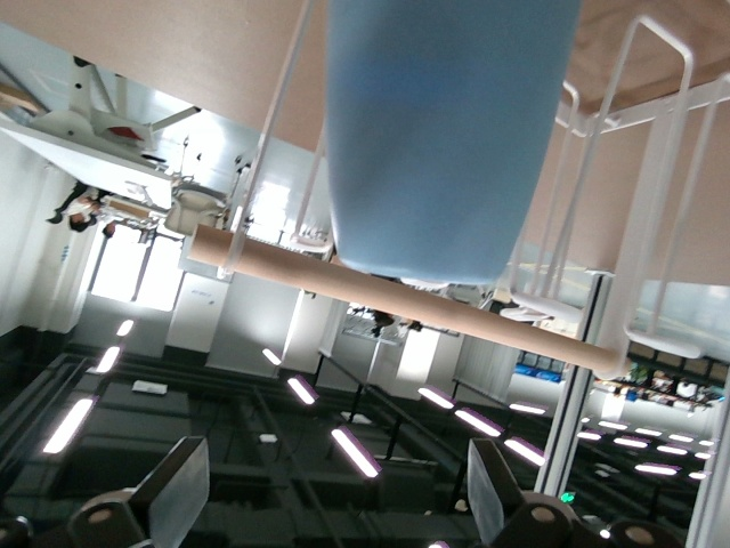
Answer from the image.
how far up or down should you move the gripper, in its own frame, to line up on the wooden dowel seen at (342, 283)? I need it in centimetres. up 5.8
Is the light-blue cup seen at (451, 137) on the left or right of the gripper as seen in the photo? right
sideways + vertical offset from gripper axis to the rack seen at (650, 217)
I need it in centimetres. right 17.6 / up 9.0
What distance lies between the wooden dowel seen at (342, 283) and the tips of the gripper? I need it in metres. 0.063
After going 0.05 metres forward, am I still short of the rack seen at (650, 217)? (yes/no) yes
